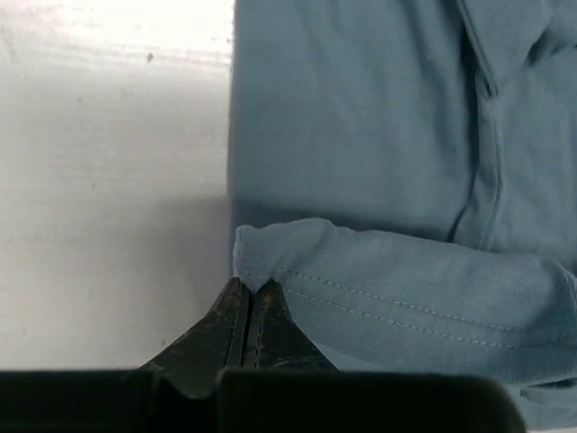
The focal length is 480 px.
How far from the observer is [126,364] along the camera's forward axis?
0.240m

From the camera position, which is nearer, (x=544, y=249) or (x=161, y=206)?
(x=161, y=206)

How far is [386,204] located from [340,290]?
83 mm

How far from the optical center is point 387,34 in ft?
0.715

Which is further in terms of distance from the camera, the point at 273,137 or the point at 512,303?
the point at 273,137

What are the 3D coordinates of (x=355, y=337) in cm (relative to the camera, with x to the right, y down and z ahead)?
(2.5, 4.6, 17.9)

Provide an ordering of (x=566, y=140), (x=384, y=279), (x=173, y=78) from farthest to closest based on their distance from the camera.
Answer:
(x=566, y=140) → (x=173, y=78) → (x=384, y=279)

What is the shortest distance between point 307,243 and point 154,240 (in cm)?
9.0

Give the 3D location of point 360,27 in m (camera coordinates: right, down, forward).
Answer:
(0.032, -0.083, 0.215)

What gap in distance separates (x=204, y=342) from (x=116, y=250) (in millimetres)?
145

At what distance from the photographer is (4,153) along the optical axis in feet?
0.648

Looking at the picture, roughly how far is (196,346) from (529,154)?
0.737 ft

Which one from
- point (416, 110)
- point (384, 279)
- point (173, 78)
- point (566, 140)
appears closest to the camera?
point (384, 279)

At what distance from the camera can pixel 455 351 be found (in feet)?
0.624

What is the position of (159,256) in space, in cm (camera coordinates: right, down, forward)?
(-6.2, 1.9, 22.6)

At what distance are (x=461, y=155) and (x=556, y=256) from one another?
0.092 metres

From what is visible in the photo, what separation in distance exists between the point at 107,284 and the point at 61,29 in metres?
0.113

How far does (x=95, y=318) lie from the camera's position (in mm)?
228

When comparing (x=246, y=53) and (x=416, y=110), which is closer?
(x=246, y=53)

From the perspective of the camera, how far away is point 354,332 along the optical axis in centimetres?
17.8

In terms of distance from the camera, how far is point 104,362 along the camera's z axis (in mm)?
237

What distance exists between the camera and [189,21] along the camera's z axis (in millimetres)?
199

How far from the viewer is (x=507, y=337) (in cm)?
19.6
